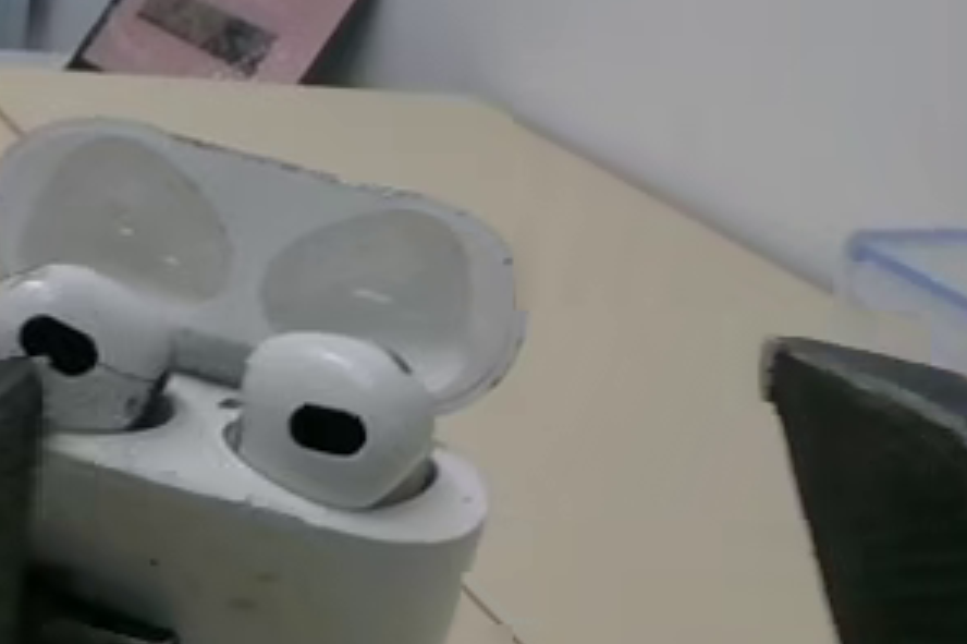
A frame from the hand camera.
In this photo, which way must the white earbud travel vertically to reach the case lid: up or down? -> Up.
In which direction, left or right, would the white earbud need to slide to be horizontally centred in this wrist-camera image? -> Right.
Is the width of the white earbud smaller than 3 cm? -> Yep.
